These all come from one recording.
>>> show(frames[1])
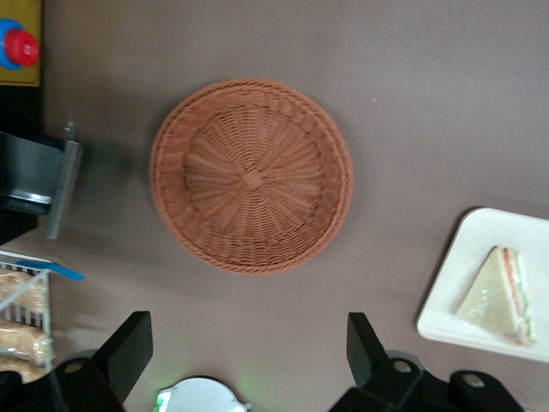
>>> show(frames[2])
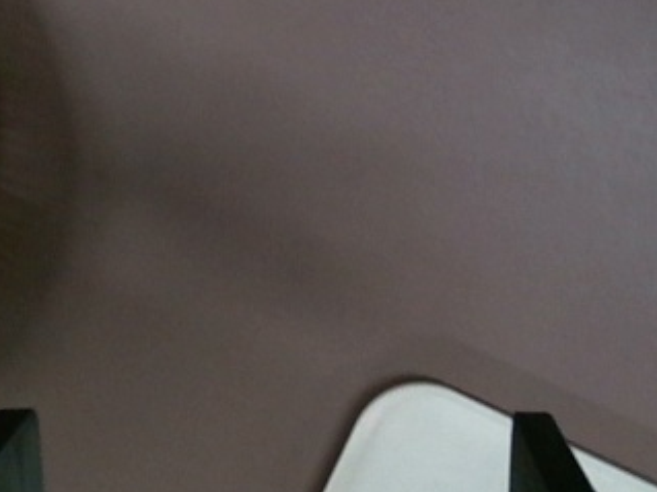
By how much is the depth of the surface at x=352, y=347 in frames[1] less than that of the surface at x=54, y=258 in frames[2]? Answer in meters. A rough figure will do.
0.26 m
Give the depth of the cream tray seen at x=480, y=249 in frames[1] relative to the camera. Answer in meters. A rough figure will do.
0.55 m
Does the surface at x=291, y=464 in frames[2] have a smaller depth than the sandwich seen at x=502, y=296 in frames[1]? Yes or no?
yes
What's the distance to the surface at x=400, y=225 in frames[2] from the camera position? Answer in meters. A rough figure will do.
0.37 m
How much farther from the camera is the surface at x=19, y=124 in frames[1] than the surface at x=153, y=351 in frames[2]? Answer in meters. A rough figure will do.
0.07 m
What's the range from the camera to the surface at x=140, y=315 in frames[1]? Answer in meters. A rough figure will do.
0.14 m
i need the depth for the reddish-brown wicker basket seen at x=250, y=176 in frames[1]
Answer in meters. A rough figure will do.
0.51 m
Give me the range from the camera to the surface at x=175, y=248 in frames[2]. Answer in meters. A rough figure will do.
0.39 m
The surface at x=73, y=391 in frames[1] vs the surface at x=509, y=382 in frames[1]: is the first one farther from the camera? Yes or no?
no
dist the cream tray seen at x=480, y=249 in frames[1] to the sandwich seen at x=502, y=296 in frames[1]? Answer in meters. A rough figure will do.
0.11 m
